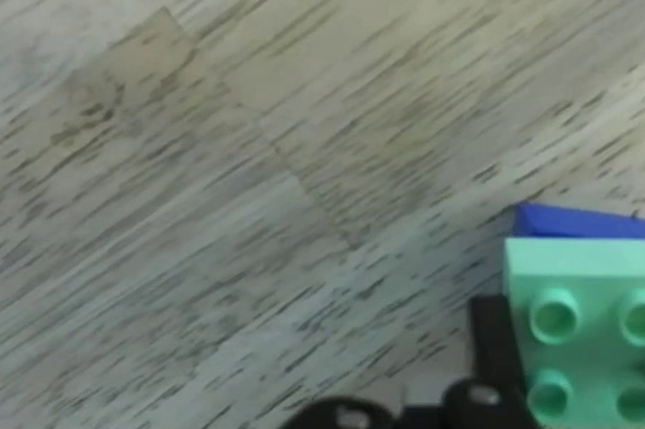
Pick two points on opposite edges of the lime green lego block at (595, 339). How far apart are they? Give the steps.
Physical span ≈ 3.5 cm
Edge pixels: (595, 240), (595, 427)
Span in the image = 427 - 240 = 187 px
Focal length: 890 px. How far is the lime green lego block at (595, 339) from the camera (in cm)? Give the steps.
Depth = focal length · physical span / span in the image = 890 · 3.5 / 187 = 16.7 cm
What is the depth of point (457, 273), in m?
0.196
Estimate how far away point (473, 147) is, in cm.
18.6
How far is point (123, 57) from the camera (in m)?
0.175
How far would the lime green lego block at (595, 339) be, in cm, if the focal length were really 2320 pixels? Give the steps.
Depth = focal length · physical span / span in the image = 2320 · 3.5 / 187 = 43.4 cm
